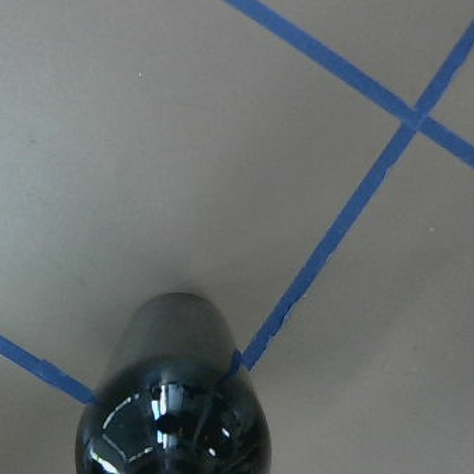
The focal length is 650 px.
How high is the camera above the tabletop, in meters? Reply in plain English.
The camera is 0.375 m above the tabletop.
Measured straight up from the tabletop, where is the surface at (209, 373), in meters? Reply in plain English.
Relative to the tabletop, the height of the surface at (209, 373) is 0.157 m.
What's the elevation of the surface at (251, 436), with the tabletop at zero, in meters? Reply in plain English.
The surface at (251, 436) is 0.162 m above the tabletop.
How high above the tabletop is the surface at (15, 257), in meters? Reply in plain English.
Relative to the tabletop, the height of the surface at (15, 257) is 0.000 m.
